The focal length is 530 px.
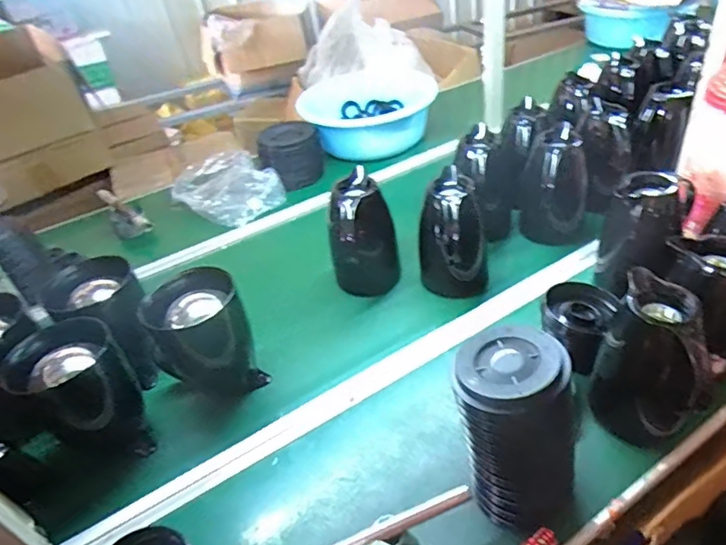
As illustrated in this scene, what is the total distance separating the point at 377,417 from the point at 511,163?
57.8cm

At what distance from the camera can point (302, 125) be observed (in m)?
1.314

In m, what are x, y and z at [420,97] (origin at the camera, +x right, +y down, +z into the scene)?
(0.196, -0.587, 1.771)

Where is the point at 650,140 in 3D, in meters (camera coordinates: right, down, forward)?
(0.629, -0.289, 1.116)

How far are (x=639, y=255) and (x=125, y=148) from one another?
65.74 inches

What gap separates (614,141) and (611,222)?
243 millimetres

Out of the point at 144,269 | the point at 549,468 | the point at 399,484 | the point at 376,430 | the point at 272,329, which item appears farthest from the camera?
the point at 144,269

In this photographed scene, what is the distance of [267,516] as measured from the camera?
68.8 centimetres

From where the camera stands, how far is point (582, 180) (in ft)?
3.271

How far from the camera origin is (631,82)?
117.8 cm

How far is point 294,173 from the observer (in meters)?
1.342

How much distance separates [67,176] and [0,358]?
1.205 meters

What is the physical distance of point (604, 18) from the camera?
5.993ft

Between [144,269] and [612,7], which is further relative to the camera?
[612,7]

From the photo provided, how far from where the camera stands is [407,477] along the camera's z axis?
2.285ft

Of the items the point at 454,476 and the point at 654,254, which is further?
the point at 654,254

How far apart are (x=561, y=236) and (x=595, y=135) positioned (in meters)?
0.218

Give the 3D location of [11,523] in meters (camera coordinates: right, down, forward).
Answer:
(-0.390, 0.279, 0.624)

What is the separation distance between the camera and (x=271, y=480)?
729 millimetres

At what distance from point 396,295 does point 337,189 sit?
22.6 centimetres

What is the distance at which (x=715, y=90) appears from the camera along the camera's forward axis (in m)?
0.819

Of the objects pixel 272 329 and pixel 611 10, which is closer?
pixel 272 329

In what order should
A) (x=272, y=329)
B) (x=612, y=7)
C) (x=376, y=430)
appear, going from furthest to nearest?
(x=612, y=7), (x=272, y=329), (x=376, y=430)
